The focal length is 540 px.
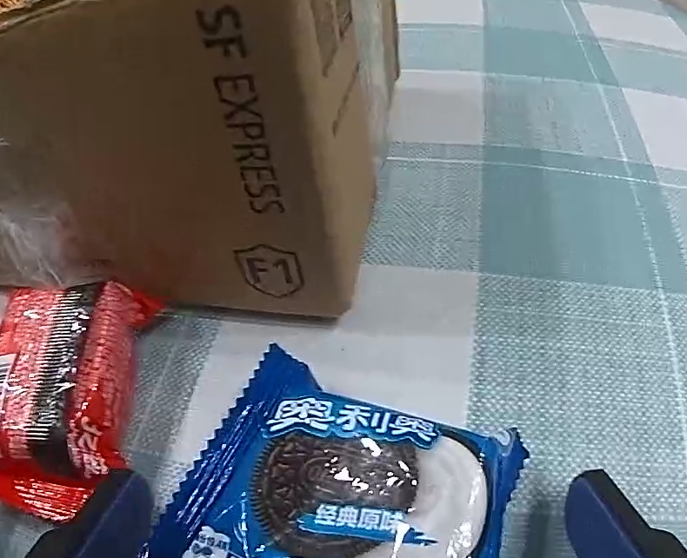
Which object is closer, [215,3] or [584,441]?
[215,3]

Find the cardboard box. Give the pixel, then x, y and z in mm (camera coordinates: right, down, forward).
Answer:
(159, 141), at (-40, -31, 110)

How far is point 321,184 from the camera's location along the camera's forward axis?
116mm

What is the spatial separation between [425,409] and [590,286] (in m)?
0.07

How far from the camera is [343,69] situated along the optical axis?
12.6 cm

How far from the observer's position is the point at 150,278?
0.15 m

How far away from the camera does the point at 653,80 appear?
0.797ft

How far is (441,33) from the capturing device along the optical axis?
0.30m

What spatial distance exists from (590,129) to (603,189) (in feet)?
0.14

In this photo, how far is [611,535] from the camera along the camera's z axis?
78 mm

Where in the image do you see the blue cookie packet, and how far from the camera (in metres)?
[350, 514], 0.088 metres

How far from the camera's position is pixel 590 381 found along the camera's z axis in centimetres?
13.1

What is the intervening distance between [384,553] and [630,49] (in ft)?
1.04

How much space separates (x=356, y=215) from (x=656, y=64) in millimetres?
237

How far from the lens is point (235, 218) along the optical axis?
0.13 m

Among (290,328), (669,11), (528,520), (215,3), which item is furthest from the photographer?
(669,11)

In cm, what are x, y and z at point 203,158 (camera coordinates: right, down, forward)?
(-3.1, -2.7, 11.3)

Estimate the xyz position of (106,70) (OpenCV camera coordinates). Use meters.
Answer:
(-0.049, -0.044, 0.098)

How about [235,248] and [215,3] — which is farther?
[235,248]
